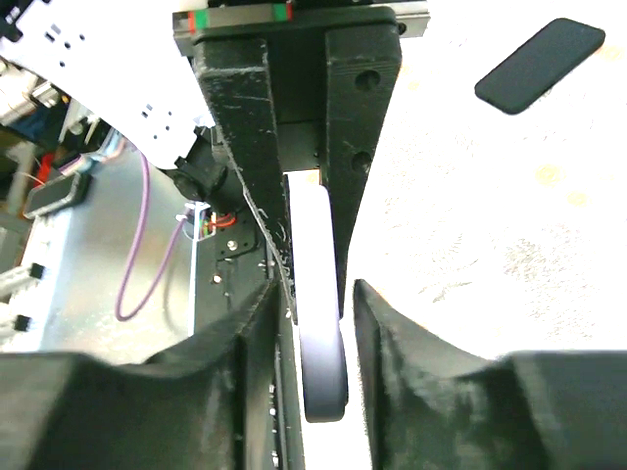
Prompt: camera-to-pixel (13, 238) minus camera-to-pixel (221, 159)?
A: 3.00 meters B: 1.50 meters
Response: B

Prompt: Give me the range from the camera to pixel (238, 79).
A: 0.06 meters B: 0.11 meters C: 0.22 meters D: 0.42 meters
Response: B

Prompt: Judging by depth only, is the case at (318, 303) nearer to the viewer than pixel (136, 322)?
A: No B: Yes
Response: B

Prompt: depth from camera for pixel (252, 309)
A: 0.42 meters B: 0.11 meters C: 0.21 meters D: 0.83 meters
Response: B

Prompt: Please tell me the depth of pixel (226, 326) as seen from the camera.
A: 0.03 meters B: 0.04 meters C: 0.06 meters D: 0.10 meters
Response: D

